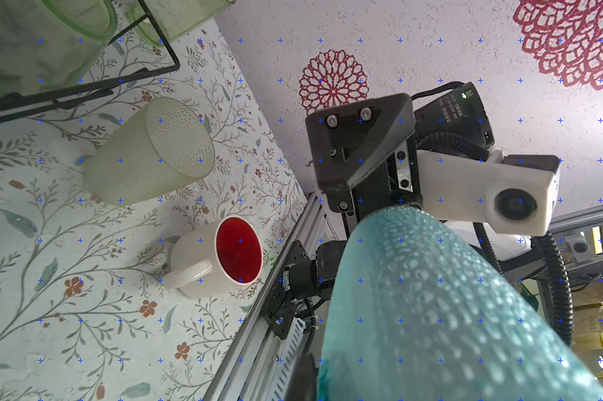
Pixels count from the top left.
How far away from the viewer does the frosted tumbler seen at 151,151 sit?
about 9.7 inches
